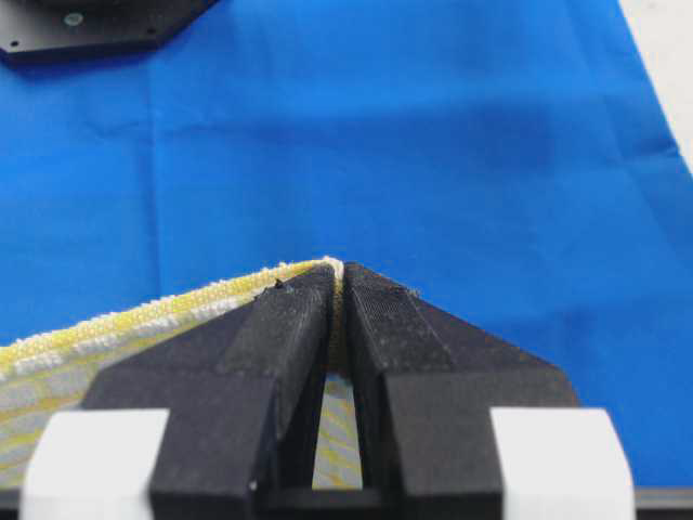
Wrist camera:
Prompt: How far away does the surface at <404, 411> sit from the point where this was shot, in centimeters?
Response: 8.8

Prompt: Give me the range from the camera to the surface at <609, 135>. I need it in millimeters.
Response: 384

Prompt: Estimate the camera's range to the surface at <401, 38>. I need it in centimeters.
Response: 42.1

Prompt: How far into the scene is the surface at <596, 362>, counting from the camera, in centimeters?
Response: 31.6

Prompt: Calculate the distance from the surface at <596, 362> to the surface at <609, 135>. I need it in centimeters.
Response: 13.9

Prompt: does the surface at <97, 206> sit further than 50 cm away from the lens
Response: no

